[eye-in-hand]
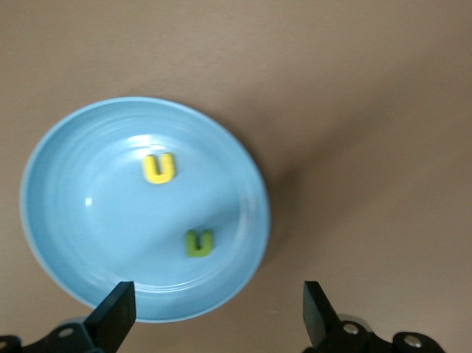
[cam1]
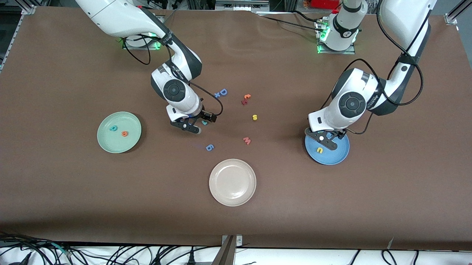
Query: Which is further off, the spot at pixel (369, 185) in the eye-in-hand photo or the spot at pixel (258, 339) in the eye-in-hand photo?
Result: That's the spot at pixel (258, 339) in the eye-in-hand photo.
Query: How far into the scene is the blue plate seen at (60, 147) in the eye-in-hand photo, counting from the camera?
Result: I'd estimate 22.1 cm.
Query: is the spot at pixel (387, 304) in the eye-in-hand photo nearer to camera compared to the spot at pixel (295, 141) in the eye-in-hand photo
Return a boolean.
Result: false
